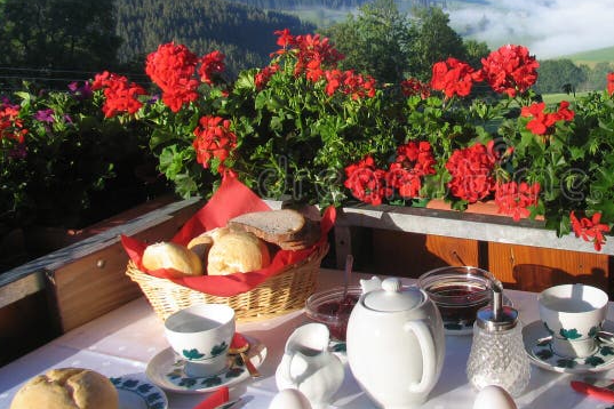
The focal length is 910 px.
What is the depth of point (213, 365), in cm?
101.9
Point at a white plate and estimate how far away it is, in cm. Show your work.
Location: (185, 384)
Endpoints: (149, 377), (263, 361)
Apparent size = sqrt((263 - 149)**2 + (377 - 361)**2) = 115 px
True size ~ 13.0 cm
Depth = focal length * true size / apparent size = 910 * 13.0 / 115 = 102.9 cm
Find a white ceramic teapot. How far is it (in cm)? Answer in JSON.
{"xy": [396, 344], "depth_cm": 89.9}
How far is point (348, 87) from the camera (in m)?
1.569
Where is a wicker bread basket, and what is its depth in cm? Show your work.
Location: (246, 302)
Endpoints: (145, 295), (315, 286)
Apparent size = sqrt((315 - 145)**2 + (295 - 286)**2) = 170 px
True size ~ 21.6 cm
Depth = focal length * true size / apparent size = 910 * 21.6 / 170 = 115.6 cm
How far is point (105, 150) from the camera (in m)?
1.649
